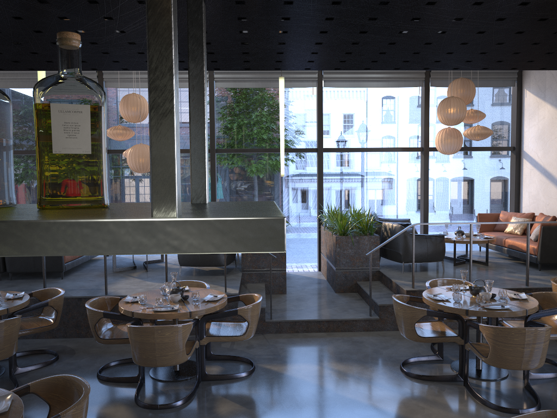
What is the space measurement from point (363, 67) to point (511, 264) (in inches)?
298

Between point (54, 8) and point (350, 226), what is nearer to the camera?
point (54, 8)

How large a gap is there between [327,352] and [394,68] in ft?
15.0

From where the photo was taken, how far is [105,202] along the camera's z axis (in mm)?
747

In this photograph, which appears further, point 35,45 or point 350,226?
point 350,226

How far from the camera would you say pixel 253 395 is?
4437mm

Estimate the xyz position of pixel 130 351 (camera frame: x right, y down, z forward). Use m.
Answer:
(-1.72, 1.66, 5.62)

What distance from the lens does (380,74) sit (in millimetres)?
9227

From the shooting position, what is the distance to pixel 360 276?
25.0 feet

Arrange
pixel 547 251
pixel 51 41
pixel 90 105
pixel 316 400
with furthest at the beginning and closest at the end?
pixel 547 251 → pixel 316 400 → pixel 51 41 → pixel 90 105

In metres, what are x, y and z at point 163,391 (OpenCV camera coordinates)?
(-1.08, 1.72, 4.55)

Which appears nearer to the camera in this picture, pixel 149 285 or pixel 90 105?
pixel 90 105

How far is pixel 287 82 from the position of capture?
9.21 m

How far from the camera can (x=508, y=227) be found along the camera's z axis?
348 inches

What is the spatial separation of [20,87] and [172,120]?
992 centimetres

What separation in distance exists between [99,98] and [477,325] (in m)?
4.19

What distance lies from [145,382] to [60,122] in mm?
4540

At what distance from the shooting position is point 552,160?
27.6 ft

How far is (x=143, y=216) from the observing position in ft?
1.85

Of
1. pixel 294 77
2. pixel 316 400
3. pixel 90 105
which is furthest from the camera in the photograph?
pixel 294 77

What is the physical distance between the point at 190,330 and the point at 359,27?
3651mm

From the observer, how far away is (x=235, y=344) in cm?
581

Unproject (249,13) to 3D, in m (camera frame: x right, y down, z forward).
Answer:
(-0.06, -0.38, 0.94)
